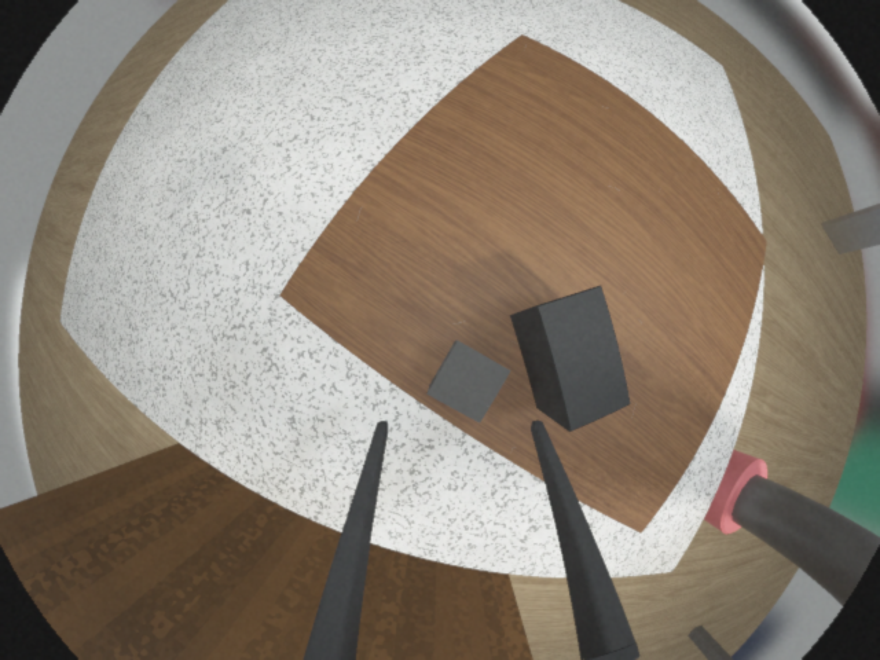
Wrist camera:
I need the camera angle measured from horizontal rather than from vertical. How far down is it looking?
88 deg

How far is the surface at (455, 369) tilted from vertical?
90 deg

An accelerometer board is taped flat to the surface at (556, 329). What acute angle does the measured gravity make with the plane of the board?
90 deg

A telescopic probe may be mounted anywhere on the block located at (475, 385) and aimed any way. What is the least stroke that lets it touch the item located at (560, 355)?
1.6 cm

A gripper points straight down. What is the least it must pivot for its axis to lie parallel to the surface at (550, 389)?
0 deg

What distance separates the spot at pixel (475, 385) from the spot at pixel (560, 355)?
4.9 cm

